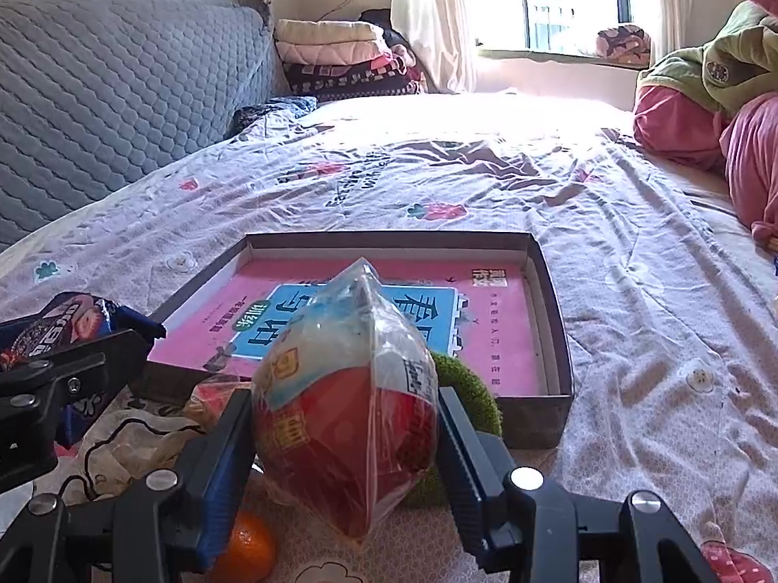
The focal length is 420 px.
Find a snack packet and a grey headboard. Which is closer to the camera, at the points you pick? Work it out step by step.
Snack packet: at (344, 390), depth ~ 9.1 cm
Grey headboard: at (55, 131), depth ~ 70.6 cm
Depths: 9.1 < 70.6
Answer: snack packet
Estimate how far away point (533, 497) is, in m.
0.069
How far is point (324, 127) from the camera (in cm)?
101.7
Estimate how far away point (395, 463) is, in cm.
8.7
